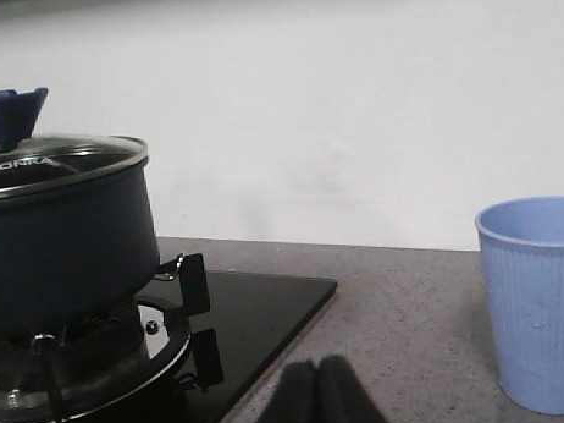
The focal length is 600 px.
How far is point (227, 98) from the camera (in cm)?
63.5
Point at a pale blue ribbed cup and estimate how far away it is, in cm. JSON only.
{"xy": [556, 252], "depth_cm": 28.7}
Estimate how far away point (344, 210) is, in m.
0.629
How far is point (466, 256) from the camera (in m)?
0.559
